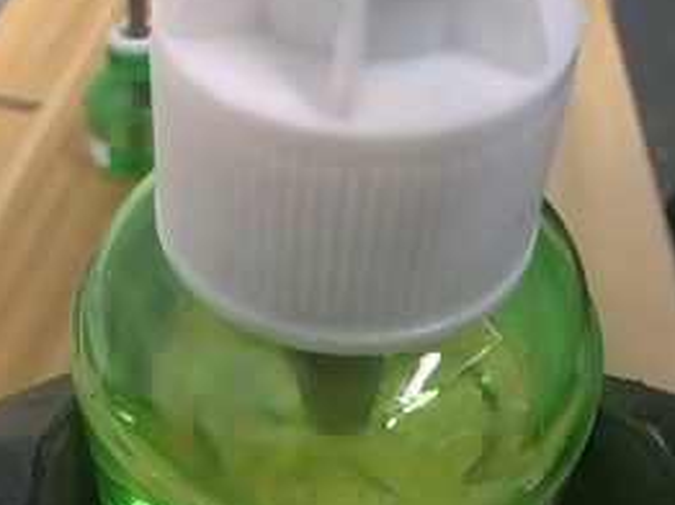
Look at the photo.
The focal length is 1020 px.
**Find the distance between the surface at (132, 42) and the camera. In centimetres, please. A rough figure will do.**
36 centimetres

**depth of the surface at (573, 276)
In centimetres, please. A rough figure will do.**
8 centimetres

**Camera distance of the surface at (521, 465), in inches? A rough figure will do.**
3 inches

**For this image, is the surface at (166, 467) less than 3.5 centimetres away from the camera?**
no

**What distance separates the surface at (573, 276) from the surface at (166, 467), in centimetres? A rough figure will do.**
4 centimetres

